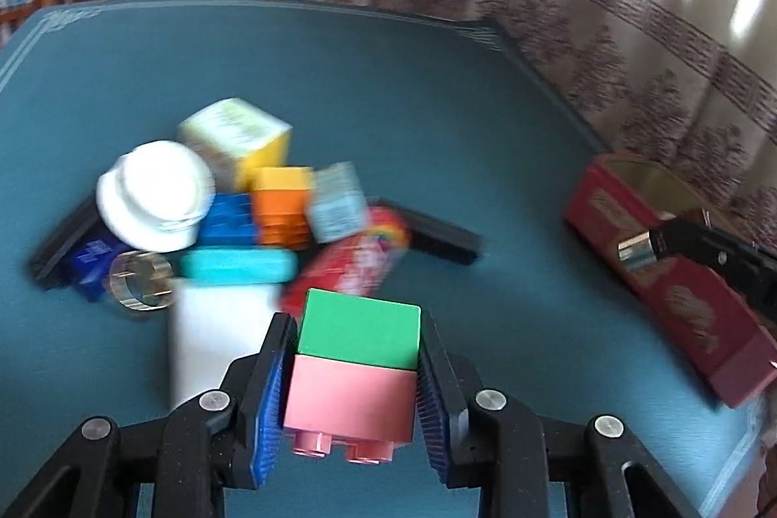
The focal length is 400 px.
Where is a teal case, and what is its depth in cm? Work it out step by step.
Location: (237, 265)
Edge pixels: (181, 266), (298, 266)
Apparent size = 298 - 181 = 117 px
Actual size ≈ 5.8 cm
Distance from the camera = focal length * actual size / apparent size = 400 * 5.8 / 117 = 19.8 cm
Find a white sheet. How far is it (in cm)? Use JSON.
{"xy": [217, 341], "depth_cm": 17.2}
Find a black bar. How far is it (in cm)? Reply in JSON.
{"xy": [443, 236], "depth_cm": 25.1}
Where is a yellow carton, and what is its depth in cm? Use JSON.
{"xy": [240, 134], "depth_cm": 23.0}
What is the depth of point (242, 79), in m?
0.35
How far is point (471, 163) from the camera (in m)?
0.34
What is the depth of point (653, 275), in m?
0.23
